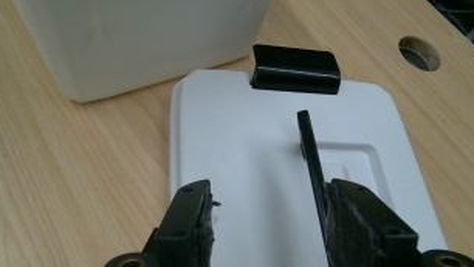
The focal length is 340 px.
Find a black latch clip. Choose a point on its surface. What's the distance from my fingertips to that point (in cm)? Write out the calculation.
Where the fingertips would meet: pixel (269, 202), depth ≈ 11.2 cm
Black latch clip: pixel (295, 69), depth ≈ 23.9 cm
Forward = object depth − fingertip depth = 23.9 − 11.2 = 12.7 cm
Right of the fingertips ≈ 2.8 cm
Down from the fingertips ≈ -8.7 cm
Distance = √(forward² + right² + down²) = √(12.7² + 2.8² + (-8.7)²) = 15.6 cm
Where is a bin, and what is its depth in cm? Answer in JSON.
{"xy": [140, 34], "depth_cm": 20.5}
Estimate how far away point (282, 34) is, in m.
0.32
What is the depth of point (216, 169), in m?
0.21
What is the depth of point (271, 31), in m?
0.32
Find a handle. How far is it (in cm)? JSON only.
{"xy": [310, 151], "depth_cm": 21.4}
